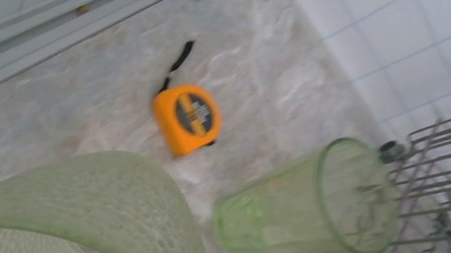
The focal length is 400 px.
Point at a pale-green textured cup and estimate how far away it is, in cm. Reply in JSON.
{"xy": [351, 203], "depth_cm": 30.3}
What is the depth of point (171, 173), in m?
0.356
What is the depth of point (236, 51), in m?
0.442
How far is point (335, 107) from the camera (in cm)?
51.8
